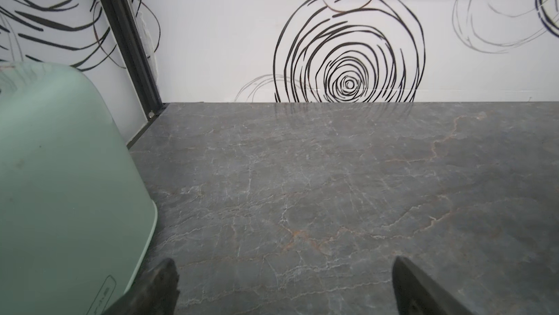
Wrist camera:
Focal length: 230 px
the mint toaster seen at x=46, y=195 sideways distance from gripper (centimeters; use signs: + is right) ... -13.1
the mint toaster seen at x=46, y=195 forward distance from tips along the gripper's pointing direction (centimeters) ... 3.7
